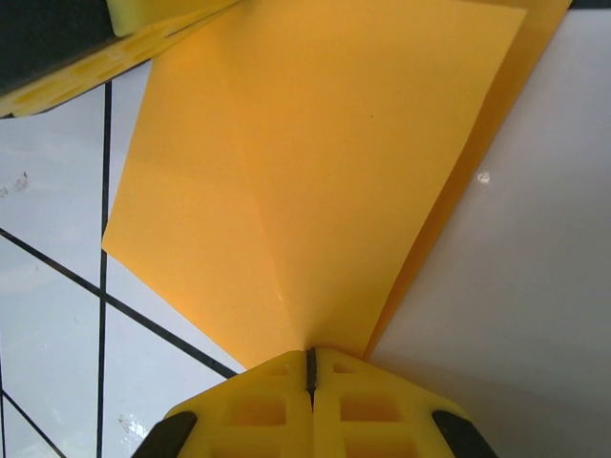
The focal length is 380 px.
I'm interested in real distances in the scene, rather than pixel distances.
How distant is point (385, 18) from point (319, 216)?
1.68 inches

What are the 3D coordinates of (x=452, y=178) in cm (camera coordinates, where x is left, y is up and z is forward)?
(-2.8, 1.0, 7.2)

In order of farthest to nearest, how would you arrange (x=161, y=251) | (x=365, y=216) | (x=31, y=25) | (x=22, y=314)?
1. (x=22, y=314)
2. (x=161, y=251)
3. (x=365, y=216)
4. (x=31, y=25)

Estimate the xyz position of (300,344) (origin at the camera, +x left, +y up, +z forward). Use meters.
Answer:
(0.001, -0.029, 0.097)

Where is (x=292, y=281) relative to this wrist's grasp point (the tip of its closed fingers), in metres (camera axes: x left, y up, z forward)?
(0.005, 0.022, 0.002)

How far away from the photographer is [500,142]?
67 mm

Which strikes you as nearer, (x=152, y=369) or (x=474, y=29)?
(x=474, y=29)

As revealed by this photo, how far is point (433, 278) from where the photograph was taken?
0.077 metres

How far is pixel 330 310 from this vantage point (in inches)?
3.56

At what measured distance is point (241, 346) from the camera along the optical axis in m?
0.109

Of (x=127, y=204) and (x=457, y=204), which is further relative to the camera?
(x=127, y=204)

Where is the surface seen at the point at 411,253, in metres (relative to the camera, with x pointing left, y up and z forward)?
(-0.022, -0.004, 0.078)

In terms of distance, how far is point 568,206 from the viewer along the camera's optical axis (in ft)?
0.207

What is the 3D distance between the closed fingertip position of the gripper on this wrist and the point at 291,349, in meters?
0.009

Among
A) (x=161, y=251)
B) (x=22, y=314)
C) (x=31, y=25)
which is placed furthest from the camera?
(x=22, y=314)

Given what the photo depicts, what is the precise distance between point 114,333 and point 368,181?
11.9cm

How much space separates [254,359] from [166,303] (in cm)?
3.8

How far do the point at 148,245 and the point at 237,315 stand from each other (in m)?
0.042

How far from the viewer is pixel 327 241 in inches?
3.47

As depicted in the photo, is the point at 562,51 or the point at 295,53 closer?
the point at 562,51

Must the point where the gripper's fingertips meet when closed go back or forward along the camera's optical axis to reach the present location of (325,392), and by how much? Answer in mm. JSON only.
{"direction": "back", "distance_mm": 24}

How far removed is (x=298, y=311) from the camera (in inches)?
3.76

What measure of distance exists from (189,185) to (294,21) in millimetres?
53

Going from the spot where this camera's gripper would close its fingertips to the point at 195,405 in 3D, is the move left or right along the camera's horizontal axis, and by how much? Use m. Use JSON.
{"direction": "left", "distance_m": 0.021}

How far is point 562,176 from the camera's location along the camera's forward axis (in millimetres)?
63

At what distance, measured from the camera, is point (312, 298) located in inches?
3.65

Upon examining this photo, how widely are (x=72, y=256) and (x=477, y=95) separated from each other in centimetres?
15.7
